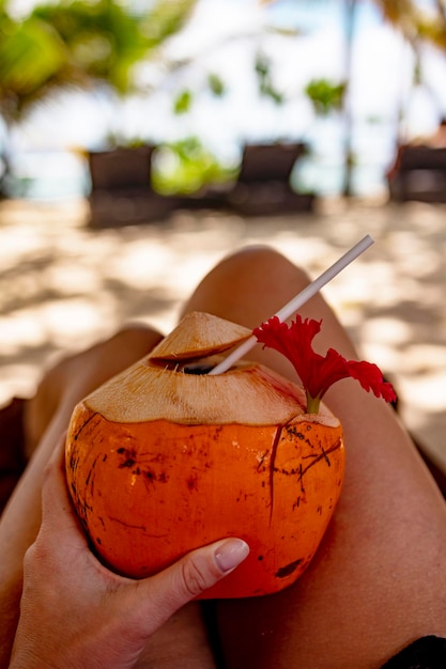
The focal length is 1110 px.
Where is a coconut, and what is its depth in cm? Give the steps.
Position in the image: (203, 463)
Edges: (71, 420), (336, 503)
Apparent span = sqrt((336 - 71)^2 + (503 - 420)^2) = 278 px
Actual span ≈ 14.5 cm
Depth = focal length * actual span / apparent span = 1110 * 14.5 / 278 = 57.9 cm
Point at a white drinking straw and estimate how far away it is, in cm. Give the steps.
Position in the image: (298, 301)
Edges: (213, 374), (371, 239)
Apparent span = sqrt((371 - 213)^2 + (374 - 239)^2) = 208 px
Actual span ≈ 11.6 cm
Depth = focal length * actual span / apparent span = 1110 * 11.6 / 208 = 61.9 cm
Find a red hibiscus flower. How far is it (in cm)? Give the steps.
Position in the image: (318, 363)
Edges: (258, 327), (394, 401)
Apparent span = sqrt((394 - 258)^2 + (401 - 327)^2) = 155 px
Actual span ≈ 8.2 cm
Depth = focal length * actual span / apparent span = 1110 * 8.2 / 155 = 58.7 cm
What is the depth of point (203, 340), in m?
0.609
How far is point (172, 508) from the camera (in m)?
0.562
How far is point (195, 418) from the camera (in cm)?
56.4
